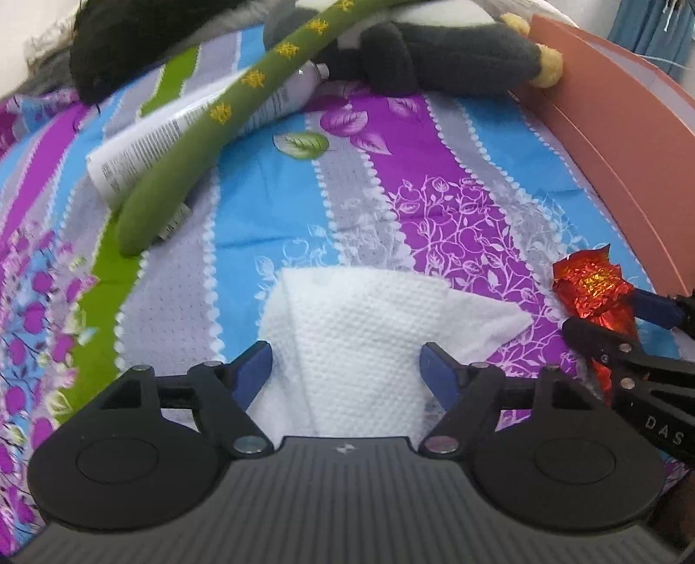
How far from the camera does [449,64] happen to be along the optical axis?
0.246 m

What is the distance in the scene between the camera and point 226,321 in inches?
6.64

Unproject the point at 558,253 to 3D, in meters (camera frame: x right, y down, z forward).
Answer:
(0.147, -0.013, 0.192)

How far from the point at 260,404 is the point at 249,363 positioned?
4.0cm

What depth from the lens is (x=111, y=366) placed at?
0.142 m

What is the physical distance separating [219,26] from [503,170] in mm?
451

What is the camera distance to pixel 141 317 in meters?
0.160

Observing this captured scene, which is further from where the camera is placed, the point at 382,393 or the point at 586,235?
the point at 586,235

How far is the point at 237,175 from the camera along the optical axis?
23.2 cm

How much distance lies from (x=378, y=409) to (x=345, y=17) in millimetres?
291

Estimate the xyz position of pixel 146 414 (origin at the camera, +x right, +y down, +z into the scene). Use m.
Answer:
(-0.048, 0.034, 0.061)

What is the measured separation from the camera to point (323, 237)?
20.1cm

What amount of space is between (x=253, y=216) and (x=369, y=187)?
0.083m

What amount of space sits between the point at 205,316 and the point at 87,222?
0.536 ft

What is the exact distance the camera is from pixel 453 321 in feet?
0.535

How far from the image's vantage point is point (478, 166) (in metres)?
0.246

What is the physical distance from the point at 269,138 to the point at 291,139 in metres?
0.020

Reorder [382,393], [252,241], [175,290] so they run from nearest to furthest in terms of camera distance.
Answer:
1. [382,393]
2. [175,290]
3. [252,241]

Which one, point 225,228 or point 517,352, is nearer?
point 517,352

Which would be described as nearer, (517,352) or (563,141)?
(517,352)

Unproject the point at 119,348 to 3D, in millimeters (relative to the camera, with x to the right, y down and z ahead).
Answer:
(-128, 43, 147)

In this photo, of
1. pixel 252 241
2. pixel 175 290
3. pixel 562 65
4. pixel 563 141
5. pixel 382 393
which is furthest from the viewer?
pixel 563 141

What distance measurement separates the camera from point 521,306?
17.4 centimetres
